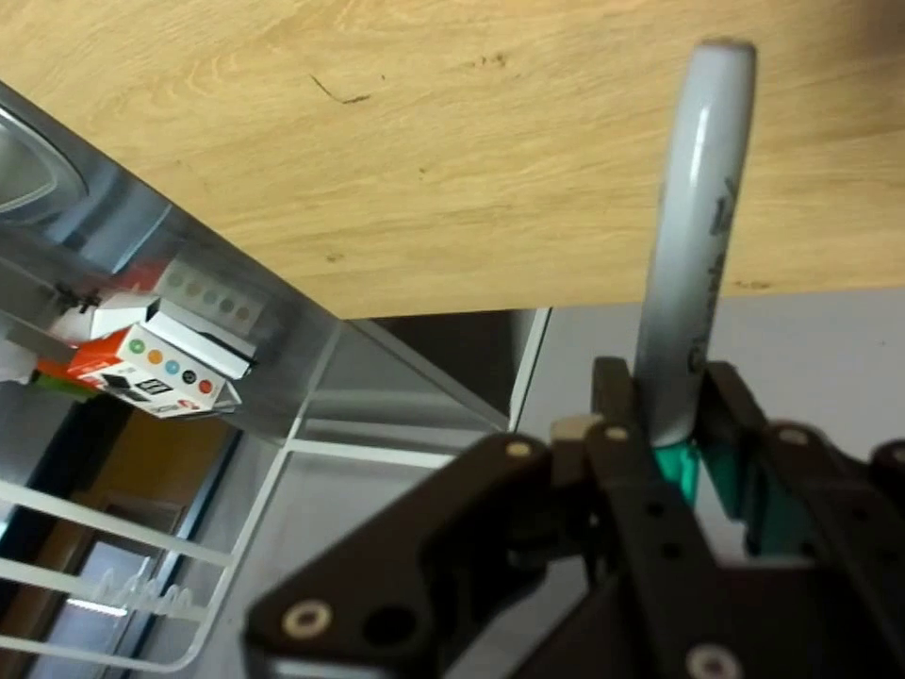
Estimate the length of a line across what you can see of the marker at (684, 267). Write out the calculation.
True size ~ 1.4 cm
Endpoints: (649, 262), (721, 273)
Size in pixels = sqrt((721 - 649)**2 + (273 - 262)**2) = 73 px
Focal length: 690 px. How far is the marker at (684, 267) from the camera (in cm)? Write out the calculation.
Depth = focal length * true size / size in pixels = 690 * 1.4 / 73 = 13.2 cm
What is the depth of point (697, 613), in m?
0.076
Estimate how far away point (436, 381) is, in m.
0.973
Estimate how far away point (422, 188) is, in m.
0.512
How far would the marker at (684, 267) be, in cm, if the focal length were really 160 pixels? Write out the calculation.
Depth = focal length * true size / size in pixels = 160 * 1.4 / 73 = 3.1 cm
